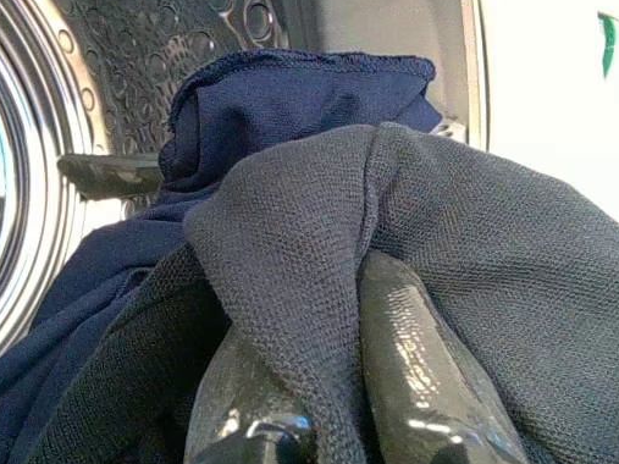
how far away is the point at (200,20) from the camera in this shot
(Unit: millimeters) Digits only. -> 362
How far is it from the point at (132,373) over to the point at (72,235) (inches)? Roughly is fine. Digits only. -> 20
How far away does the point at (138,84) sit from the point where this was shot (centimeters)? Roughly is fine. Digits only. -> 46
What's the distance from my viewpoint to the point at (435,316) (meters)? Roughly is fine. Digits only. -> 0.08
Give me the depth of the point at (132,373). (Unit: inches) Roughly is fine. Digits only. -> 3
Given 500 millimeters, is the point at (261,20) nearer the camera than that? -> Yes
